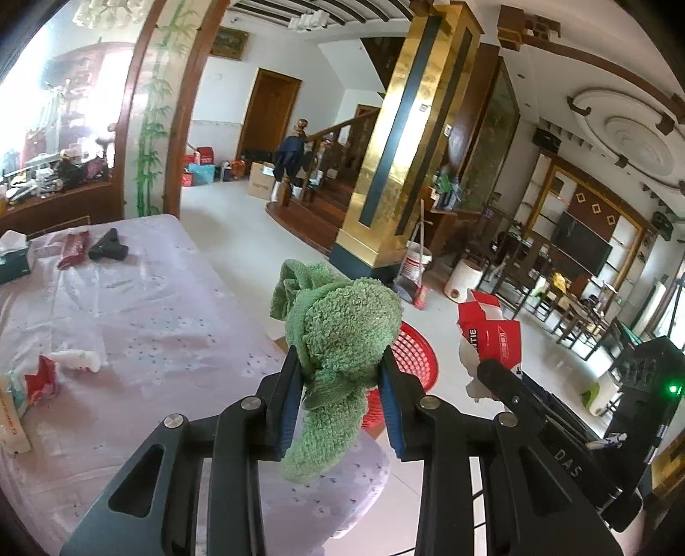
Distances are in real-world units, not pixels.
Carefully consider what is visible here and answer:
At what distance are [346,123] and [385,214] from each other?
1741 millimetres

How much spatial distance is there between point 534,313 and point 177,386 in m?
3.980

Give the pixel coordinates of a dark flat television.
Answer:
[582,248]

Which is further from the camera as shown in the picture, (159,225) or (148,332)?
(159,225)

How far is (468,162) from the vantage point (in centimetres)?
251.3

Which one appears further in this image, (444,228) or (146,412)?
(444,228)

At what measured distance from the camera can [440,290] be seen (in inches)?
102.70

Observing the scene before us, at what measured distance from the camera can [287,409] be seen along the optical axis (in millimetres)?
77

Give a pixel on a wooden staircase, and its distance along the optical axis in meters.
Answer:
(330, 171), 3.299 meters

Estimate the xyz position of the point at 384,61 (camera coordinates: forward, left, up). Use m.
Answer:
(3.371, -0.765, 3.952)

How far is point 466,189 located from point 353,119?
5.817 feet

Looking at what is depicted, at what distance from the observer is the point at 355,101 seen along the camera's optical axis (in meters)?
4.668

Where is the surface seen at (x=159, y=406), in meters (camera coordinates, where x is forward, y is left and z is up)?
(0.244, 0.228, -0.154)

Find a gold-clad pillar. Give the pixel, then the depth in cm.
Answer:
(398,141), 167.0 cm

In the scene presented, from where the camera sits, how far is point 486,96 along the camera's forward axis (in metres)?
2.007

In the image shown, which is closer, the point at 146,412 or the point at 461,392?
the point at 146,412

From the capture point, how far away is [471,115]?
2.166 metres

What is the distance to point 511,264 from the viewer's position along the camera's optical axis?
105.36 inches

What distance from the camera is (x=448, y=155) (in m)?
2.518

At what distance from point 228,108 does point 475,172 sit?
13.264ft
